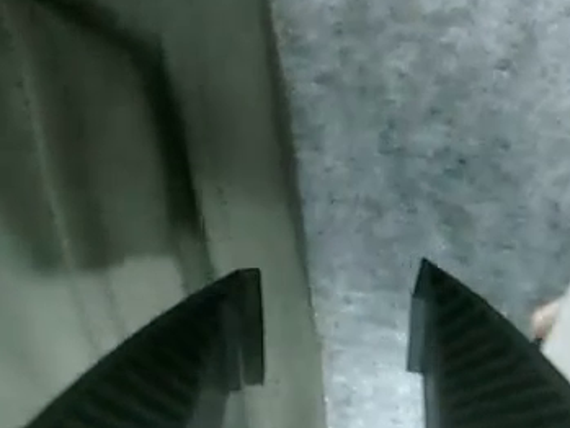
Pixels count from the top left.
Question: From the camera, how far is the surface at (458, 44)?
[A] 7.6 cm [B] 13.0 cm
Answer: [B] 13.0 cm

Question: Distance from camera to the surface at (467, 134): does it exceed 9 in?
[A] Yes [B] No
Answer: [B] No

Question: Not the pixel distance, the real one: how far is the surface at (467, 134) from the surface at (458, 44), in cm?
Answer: 1.8 cm.

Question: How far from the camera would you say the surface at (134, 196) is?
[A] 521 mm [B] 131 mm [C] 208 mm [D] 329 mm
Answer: [B] 131 mm

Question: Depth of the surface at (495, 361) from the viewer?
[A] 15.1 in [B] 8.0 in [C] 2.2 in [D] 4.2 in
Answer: [D] 4.2 in

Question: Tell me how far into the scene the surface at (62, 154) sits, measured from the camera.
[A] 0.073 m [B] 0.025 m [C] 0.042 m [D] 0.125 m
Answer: [D] 0.125 m

